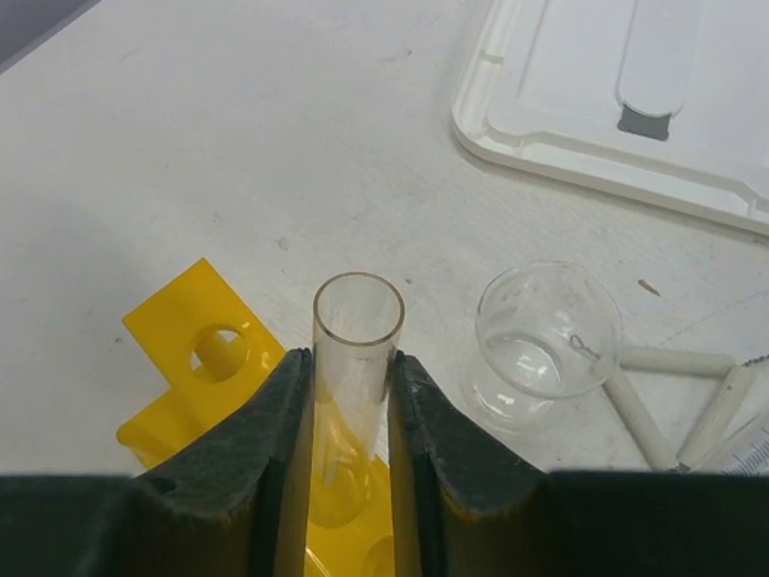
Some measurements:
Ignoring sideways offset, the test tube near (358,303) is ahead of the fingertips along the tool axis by 0.6 centimeters.
